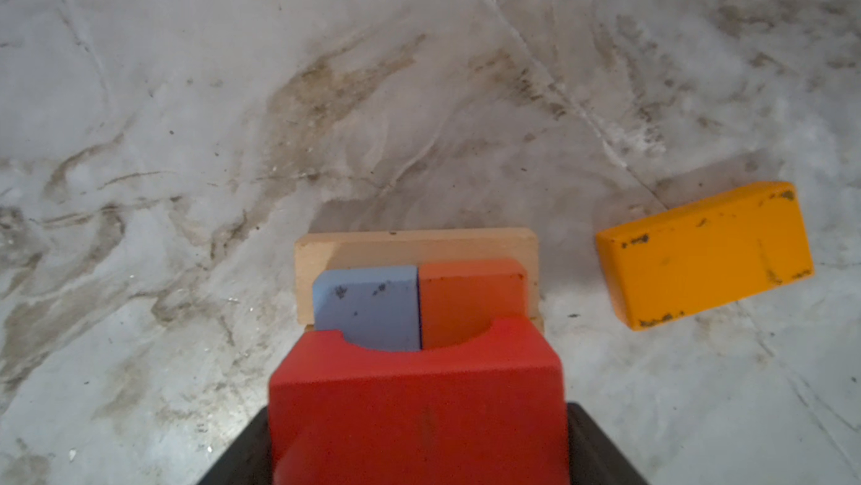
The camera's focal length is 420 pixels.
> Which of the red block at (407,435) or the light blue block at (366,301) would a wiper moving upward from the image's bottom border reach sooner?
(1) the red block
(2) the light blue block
(1) the red block
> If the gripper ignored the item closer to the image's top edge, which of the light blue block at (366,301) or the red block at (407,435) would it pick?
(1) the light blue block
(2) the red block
(2) the red block
